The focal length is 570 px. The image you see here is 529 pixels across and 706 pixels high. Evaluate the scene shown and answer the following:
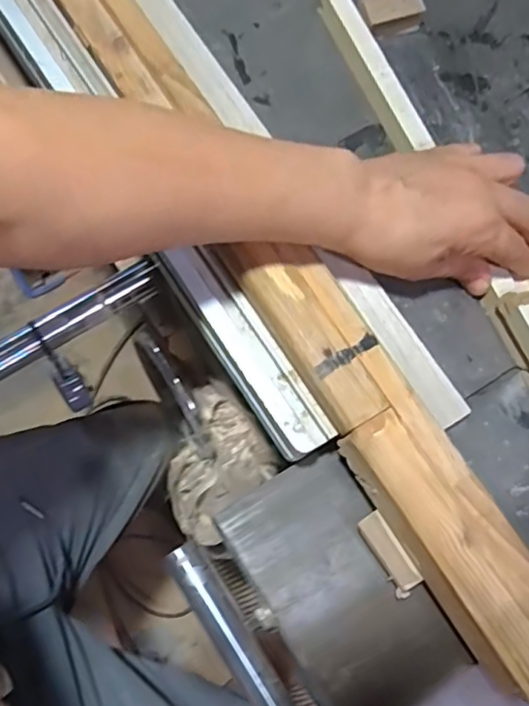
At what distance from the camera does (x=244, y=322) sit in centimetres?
43.8

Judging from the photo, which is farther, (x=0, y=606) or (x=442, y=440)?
(x=0, y=606)

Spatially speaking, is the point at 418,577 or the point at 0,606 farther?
the point at 0,606

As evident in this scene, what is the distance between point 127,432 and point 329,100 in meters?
0.381

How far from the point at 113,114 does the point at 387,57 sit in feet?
1.005

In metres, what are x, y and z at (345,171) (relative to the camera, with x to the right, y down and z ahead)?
(0.047, -0.107, 0.395)

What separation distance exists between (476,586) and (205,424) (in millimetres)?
288

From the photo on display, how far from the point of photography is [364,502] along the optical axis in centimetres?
43.7

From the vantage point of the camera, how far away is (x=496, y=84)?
549 mm

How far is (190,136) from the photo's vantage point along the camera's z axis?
0.324 metres

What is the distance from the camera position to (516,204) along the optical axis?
439mm

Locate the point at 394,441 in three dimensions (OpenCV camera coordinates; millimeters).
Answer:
(84, 64, 392)

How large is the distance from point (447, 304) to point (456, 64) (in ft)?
0.701

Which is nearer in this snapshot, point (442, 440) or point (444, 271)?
point (442, 440)

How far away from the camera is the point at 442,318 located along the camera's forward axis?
0.471 m

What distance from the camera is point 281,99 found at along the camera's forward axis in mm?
519

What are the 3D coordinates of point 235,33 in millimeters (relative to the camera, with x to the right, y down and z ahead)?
(-31, -260, 535)

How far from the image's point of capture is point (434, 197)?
0.414 metres

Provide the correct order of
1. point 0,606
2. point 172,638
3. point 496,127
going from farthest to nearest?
point 172,638 → point 496,127 → point 0,606

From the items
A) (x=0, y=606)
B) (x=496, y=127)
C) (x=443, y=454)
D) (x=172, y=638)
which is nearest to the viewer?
(x=443, y=454)

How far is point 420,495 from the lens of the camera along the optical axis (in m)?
0.383

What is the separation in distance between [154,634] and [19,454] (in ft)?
2.283

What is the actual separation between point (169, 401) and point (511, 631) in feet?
1.373
